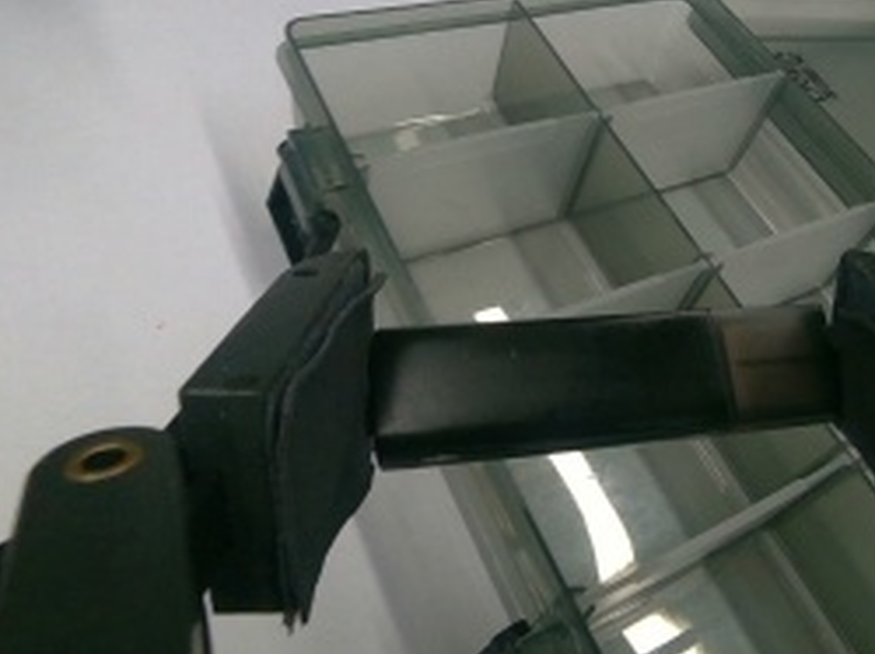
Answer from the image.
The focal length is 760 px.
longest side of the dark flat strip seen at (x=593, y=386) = 52 millimetres
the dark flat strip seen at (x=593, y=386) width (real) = 14 millimetres
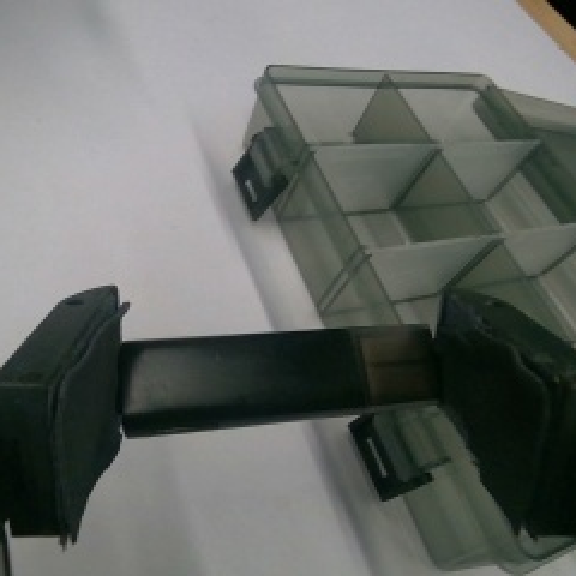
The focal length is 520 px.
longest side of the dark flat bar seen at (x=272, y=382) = 51 millimetres
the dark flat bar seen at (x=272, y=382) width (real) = 14 millimetres
